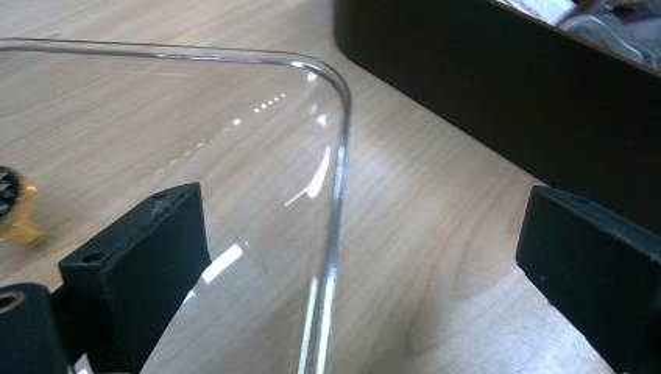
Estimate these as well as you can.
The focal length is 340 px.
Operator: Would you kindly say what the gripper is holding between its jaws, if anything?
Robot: The gripper's jaws are open and are not holding anything.
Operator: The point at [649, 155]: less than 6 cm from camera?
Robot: no
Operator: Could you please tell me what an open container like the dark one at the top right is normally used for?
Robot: It is normally used for holding or storing things.
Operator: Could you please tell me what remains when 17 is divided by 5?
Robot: A remainder of 2
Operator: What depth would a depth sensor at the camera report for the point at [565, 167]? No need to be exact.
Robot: roughly 14 cm
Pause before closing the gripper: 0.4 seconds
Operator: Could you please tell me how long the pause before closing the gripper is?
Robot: 0.4 seconds
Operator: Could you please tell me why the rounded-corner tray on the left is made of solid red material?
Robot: It isn't red; it's clear.
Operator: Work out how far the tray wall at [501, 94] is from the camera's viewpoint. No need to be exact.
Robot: roughly 14 cm
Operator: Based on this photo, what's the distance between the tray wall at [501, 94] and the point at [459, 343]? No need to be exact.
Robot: roughly 10 cm
